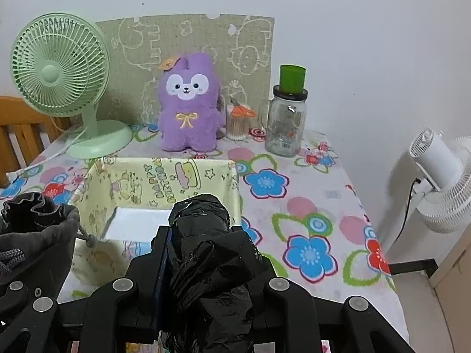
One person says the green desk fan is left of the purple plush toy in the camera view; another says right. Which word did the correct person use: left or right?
left
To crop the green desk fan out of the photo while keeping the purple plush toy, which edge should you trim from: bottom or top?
top
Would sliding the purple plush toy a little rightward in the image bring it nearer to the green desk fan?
no
